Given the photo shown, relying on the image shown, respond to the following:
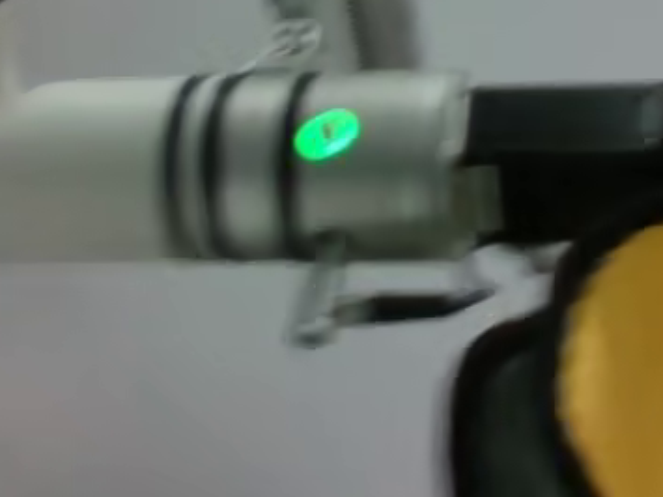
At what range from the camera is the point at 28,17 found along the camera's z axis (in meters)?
0.575

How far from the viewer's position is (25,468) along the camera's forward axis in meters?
0.623

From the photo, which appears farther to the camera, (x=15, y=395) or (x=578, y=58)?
(x=578, y=58)

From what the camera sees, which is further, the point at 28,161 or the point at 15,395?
the point at 15,395

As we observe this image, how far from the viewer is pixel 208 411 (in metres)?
0.666

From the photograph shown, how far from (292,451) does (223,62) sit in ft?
0.784

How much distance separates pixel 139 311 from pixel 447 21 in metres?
0.251

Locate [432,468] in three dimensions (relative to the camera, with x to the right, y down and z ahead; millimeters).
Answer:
(66, 143, 748)

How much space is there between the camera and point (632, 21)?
0.739m

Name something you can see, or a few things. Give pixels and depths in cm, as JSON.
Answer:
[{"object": "white table", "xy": [60, 469], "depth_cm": 63.2}]

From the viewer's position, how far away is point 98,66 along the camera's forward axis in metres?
0.596

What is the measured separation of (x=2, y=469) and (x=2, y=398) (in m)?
0.038

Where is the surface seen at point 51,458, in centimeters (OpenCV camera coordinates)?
(-15.0, 11.2, 62.8)

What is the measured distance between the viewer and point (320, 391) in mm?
698

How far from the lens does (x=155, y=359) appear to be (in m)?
0.645

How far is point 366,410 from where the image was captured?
2.351 ft

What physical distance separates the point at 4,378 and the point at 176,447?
107 millimetres

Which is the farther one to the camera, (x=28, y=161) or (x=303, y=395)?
(x=303, y=395)
